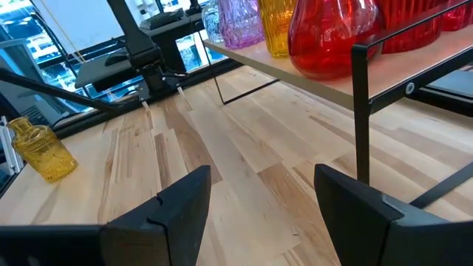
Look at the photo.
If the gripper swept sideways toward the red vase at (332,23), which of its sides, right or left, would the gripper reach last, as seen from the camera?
Right
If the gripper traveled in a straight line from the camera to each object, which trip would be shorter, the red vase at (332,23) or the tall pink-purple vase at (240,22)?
The red vase
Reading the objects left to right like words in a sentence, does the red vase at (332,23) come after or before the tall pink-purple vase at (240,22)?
After
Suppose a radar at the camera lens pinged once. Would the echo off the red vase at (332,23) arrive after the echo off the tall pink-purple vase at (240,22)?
No
